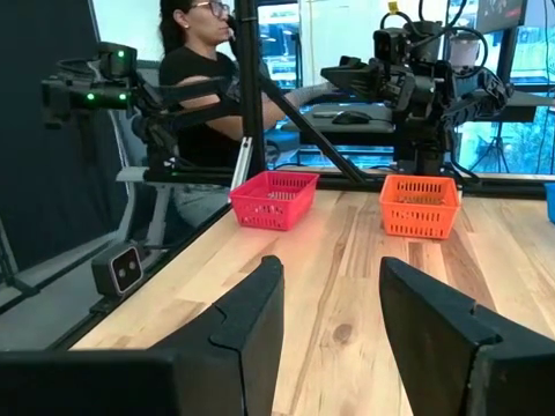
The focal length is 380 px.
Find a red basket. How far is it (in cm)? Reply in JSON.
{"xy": [278, 207], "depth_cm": 57.7}
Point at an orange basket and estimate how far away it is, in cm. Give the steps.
Pixel: (408, 214)
Edges: (380, 205), (457, 209)
Apparent size = √((457 - 380)² + (209 - 205)²) = 77 px
True size ≈ 10.7 cm
Distance from the camera = focal length · true size / apparent size = 380 · 10.7 / 77 = 52.8 cm
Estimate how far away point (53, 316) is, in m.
1.761
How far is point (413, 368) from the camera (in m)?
0.082
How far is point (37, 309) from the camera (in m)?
1.813
